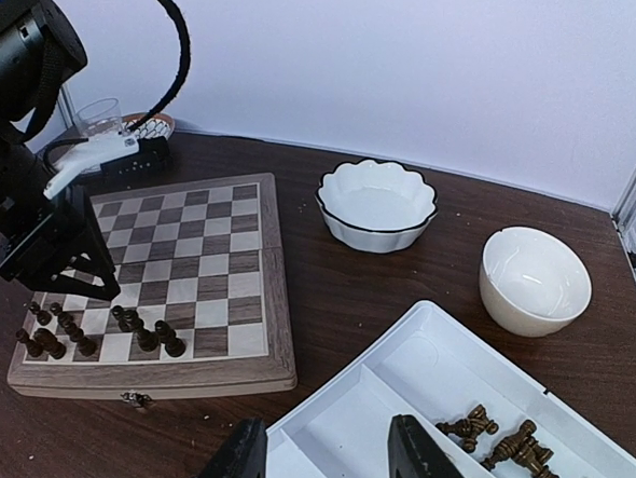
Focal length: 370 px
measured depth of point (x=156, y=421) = 26 cm
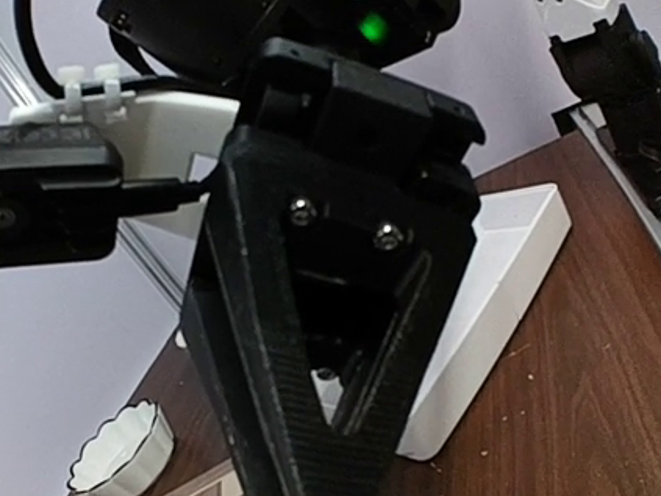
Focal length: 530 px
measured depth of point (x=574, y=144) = 58 cm
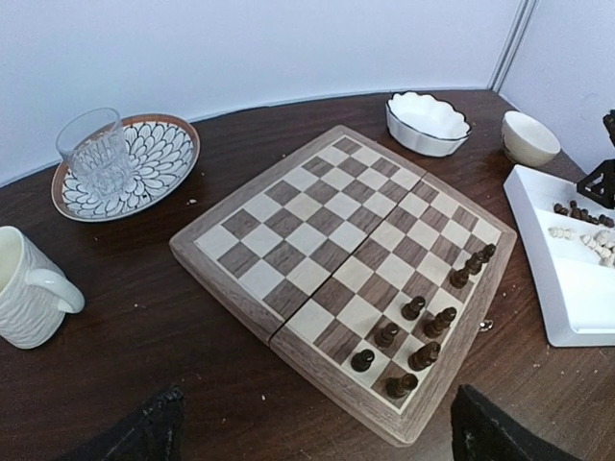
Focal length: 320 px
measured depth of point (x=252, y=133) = 45 cm
